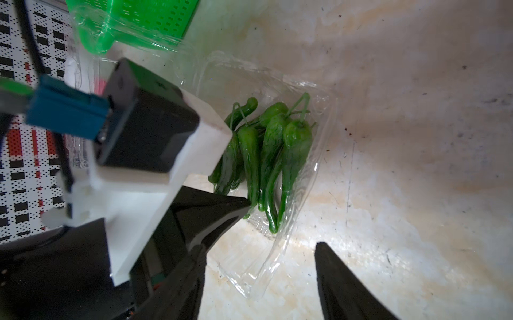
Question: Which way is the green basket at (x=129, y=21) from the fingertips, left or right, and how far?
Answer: Should be 147 mm to the left.

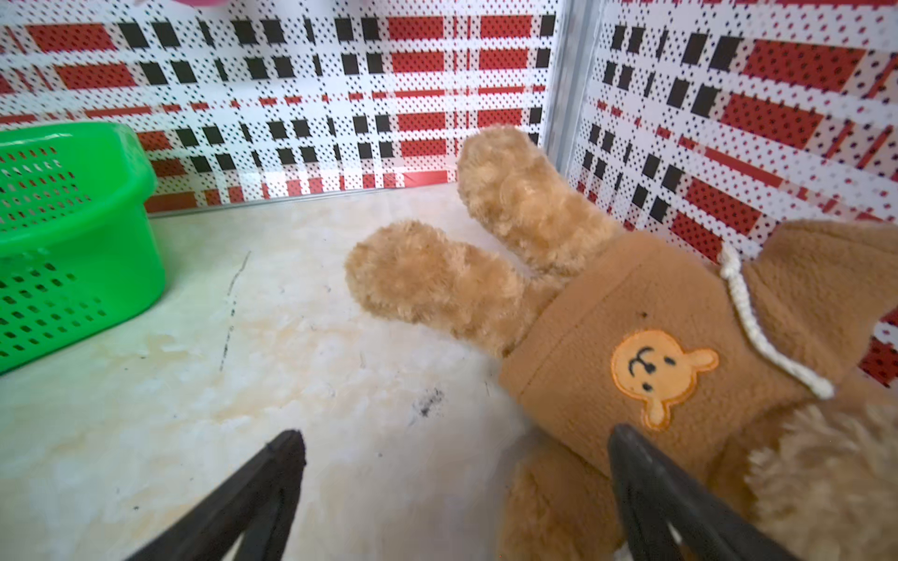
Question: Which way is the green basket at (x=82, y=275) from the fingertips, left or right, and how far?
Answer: Should be 264 mm to the left.

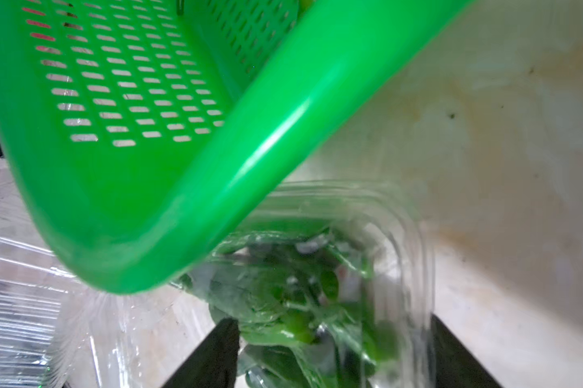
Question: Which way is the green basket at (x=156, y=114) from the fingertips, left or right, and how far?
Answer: Should be 84 mm to the left.

